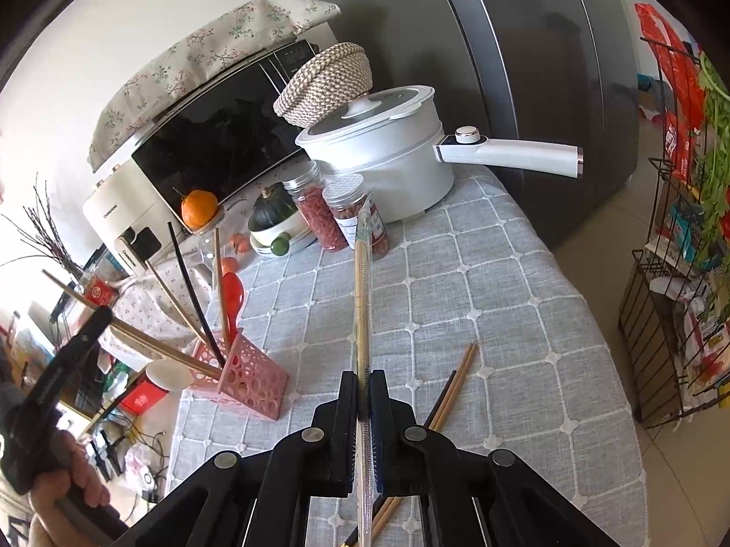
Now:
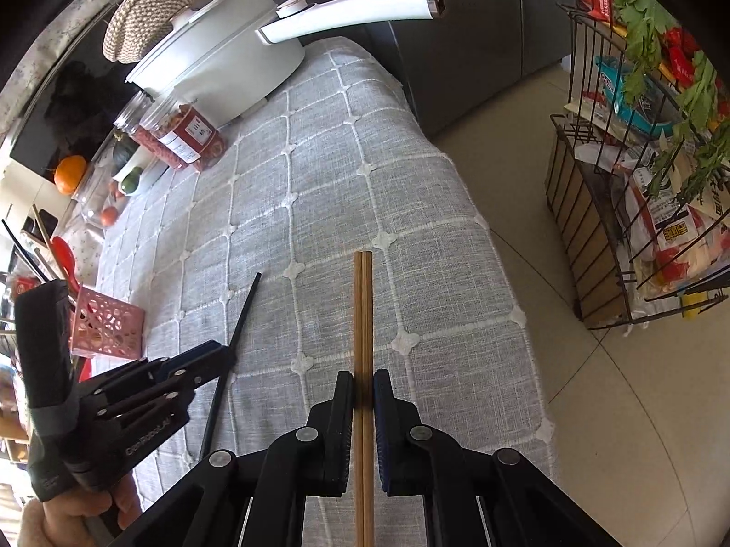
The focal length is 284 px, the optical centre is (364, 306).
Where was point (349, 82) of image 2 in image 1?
[504, 217]
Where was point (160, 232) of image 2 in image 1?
[312, 305]
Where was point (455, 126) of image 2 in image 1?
hidden
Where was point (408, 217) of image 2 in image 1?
[568, 342]
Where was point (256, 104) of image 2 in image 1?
[418, 213]
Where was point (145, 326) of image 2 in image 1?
[289, 390]
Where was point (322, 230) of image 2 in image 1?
[507, 345]
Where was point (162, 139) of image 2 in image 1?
[340, 220]
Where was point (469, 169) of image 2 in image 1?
hidden
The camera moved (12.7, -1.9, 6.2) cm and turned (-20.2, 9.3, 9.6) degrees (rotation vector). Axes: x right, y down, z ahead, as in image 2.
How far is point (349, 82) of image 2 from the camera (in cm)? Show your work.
In image 1: (504, 217)
Lens distortion: too large to triangulate
Depth ≈ 24.5 cm
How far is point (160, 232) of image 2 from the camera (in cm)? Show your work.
In image 1: (312, 305)
Lens distortion: too large to triangulate
Depth ≈ 29.9 cm
